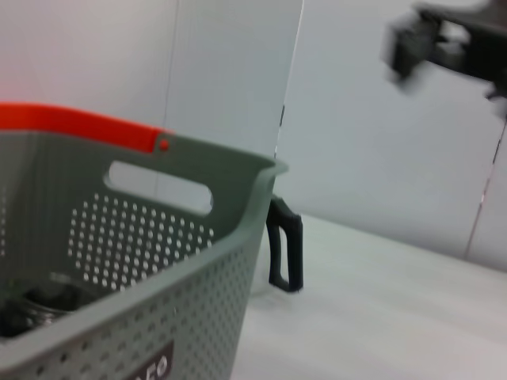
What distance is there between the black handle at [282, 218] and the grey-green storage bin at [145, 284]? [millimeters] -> Close to 339 millimeters.
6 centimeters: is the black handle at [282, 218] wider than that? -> nope
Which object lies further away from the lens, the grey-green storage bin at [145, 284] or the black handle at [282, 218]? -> The more distant is the black handle.
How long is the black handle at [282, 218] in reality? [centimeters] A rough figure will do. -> 10 centimeters or so.
